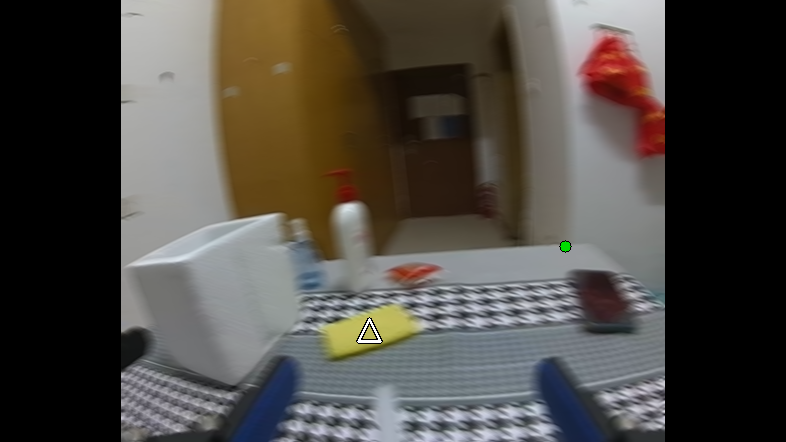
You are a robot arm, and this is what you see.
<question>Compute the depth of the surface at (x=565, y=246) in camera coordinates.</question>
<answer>55.6 centimetres from the camera.</answer>
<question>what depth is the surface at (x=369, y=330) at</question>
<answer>The surface at (x=369, y=330) sits about 34.5 centimetres away.</answer>
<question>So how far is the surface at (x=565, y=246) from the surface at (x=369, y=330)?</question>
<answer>About 45.1 centimetres.</answer>
